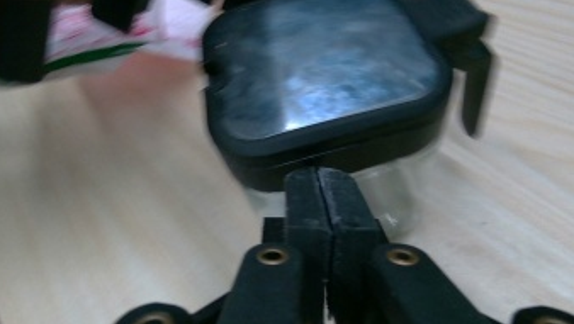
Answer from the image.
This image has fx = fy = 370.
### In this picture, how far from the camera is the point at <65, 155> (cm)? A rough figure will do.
23

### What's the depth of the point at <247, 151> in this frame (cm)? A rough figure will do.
10

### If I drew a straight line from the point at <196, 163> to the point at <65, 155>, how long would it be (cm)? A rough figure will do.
9

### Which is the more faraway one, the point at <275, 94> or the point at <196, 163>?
point at <196, 163>

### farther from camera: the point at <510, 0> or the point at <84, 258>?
point at <510, 0>

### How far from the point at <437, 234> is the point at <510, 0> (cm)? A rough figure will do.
18

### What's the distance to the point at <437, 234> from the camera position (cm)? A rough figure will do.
17

